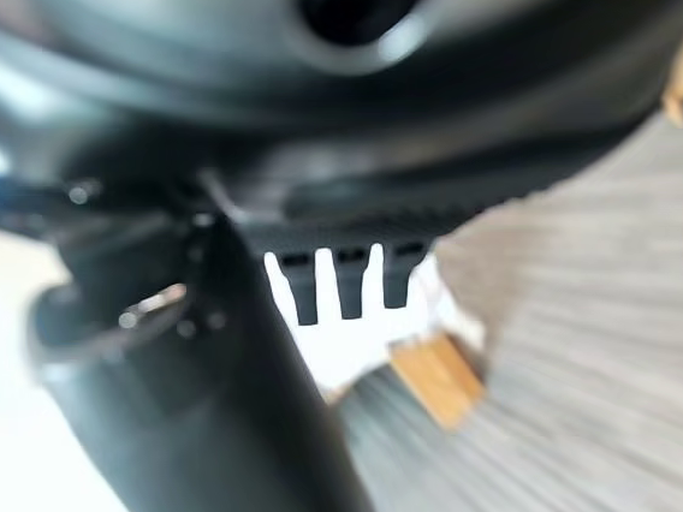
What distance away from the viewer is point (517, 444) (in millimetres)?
837

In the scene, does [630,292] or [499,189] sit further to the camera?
[630,292]

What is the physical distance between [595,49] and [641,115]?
2.0 cm

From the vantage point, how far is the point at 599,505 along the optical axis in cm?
65.7

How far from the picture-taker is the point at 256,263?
73 mm

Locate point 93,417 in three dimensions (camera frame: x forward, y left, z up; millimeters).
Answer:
(59, 41, -27)

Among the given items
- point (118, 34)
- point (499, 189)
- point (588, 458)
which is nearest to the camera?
point (118, 34)

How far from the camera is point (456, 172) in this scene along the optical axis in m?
0.063

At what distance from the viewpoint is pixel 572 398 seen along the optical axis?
82.2 cm

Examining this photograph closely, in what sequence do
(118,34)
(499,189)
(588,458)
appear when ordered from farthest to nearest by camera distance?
(588,458), (499,189), (118,34)

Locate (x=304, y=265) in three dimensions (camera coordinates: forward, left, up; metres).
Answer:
(0.138, 0.014, -0.004)

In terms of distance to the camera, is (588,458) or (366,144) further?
(588,458)

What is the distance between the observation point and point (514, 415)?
871 millimetres

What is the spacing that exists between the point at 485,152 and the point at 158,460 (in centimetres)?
7.7

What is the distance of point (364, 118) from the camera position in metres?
0.055

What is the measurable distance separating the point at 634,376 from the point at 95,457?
3.350 feet

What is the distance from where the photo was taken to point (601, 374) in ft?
2.678

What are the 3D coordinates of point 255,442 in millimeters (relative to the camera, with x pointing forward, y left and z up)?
(66, 16, -35)

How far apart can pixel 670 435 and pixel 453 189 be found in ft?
3.031

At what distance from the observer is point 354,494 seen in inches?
3.24

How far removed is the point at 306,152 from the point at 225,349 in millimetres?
37

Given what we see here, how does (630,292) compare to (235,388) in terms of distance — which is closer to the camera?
(235,388)

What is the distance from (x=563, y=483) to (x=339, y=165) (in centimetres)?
94.6
